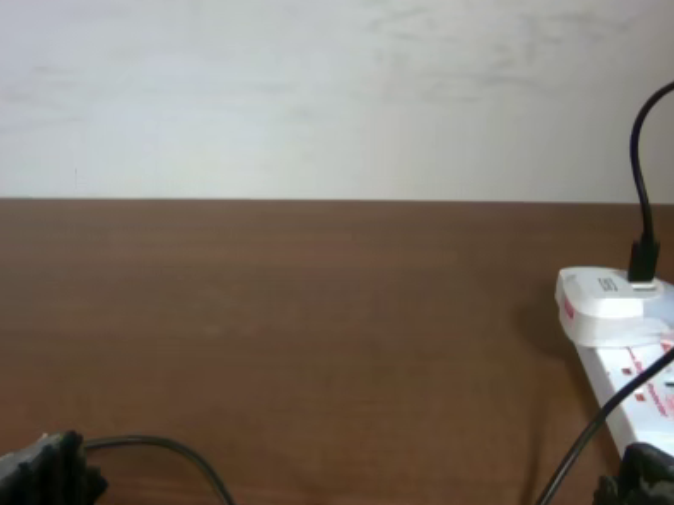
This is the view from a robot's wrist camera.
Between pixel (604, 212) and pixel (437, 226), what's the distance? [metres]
Around 0.19 m.
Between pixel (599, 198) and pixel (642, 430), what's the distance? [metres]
Around 0.38 m.
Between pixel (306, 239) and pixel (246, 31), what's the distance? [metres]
Around 0.22 m.
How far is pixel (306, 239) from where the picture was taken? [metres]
Around 0.55 m.
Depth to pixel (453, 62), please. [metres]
Around 0.55 m.
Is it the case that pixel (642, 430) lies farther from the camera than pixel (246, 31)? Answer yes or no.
No.
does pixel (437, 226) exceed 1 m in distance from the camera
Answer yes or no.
No.
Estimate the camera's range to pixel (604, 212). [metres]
Around 0.59 m.
